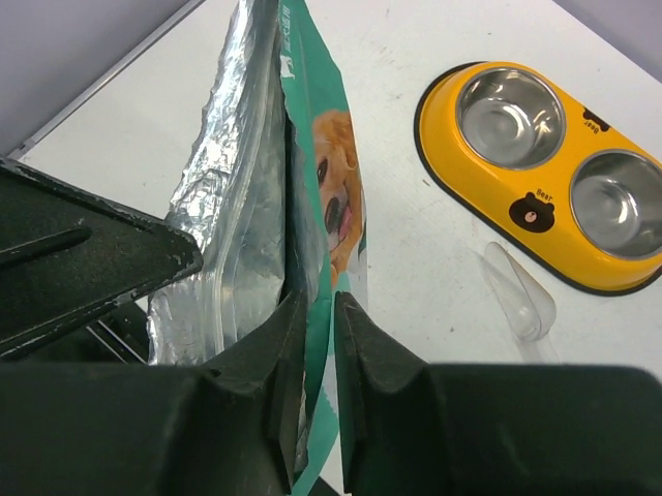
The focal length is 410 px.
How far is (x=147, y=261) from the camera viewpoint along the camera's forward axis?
0.416ft

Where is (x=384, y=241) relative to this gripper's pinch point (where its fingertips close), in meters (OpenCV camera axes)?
(0.071, -0.025, 0.352)

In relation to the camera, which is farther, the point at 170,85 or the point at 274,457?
the point at 170,85

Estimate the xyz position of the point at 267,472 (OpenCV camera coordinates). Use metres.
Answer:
(-0.010, 0.037, 0.067)

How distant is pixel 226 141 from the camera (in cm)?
14.1

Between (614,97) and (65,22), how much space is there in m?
0.721

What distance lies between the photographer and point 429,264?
0.499 meters

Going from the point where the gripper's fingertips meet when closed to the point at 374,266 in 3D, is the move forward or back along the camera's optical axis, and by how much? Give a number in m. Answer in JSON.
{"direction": "forward", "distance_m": 0.344}

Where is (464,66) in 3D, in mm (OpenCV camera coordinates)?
(188, -249, 559)

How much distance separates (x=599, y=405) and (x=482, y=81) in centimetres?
55.9

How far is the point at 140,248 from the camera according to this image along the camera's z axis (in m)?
0.126

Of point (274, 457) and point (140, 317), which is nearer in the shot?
point (274, 457)

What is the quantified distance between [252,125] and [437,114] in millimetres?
424

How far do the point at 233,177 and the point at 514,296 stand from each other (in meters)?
0.446

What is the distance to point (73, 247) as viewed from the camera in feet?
0.376

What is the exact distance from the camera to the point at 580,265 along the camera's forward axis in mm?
483

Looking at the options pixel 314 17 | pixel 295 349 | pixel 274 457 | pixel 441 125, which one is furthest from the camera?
pixel 314 17

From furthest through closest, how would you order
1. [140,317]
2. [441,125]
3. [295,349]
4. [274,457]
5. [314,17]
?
1. [314,17]
2. [441,125]
3. [140,317]
4. [295,349]
5. [274,457]

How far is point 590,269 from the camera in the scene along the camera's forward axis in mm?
482

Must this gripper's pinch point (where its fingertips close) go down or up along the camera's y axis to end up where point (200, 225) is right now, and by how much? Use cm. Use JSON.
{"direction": "up", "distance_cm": 2.6}

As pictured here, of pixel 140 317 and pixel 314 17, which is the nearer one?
pixel 140 317

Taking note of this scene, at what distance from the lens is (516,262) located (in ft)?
1.651

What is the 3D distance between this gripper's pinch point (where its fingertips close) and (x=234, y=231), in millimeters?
39

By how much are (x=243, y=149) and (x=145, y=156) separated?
16.49 inches

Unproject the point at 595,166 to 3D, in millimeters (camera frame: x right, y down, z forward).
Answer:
(333, -100, 503)

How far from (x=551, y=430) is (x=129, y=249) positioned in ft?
0.402

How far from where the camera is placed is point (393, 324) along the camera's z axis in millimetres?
481
